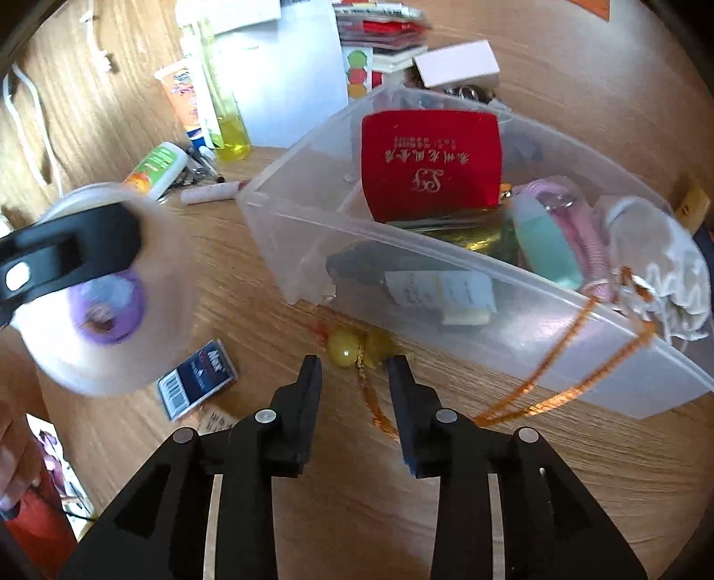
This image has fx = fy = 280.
1. Tell me the distance from the viewpoint to the spot at pixel (x=251, y=438). (Unit: cm) Digits only.
6.6
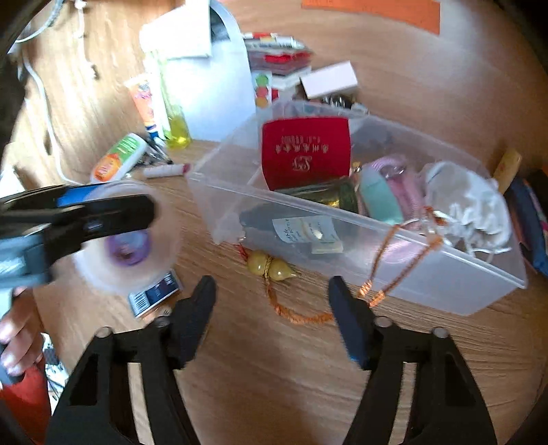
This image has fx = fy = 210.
2. Tell me the distance from the viewpoint to the spot at pixel (x=310, y=117). (Unit: cm) Digits only.
16.0
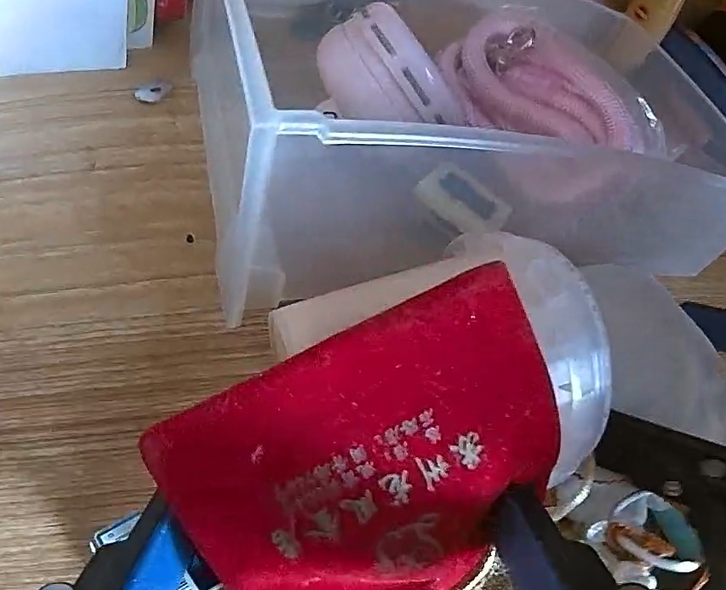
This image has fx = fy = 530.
3. Tell me the distance from the viewpoint to the spot at pixel (x=626, y=147). (Unit: cm) Digits only.
17.9
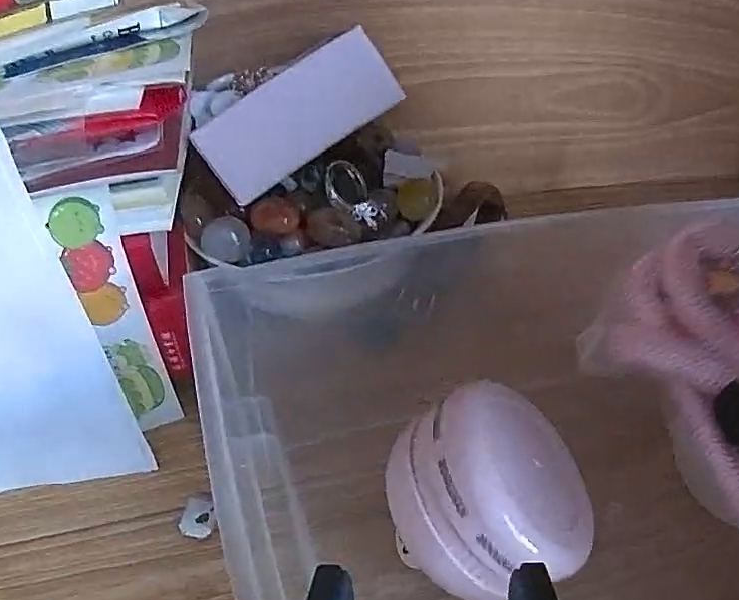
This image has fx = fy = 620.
4. Tell me the distance from the viewpoint to the spot at pixel (x=607, y=84). (Unit: cm) Digits only.
31.1
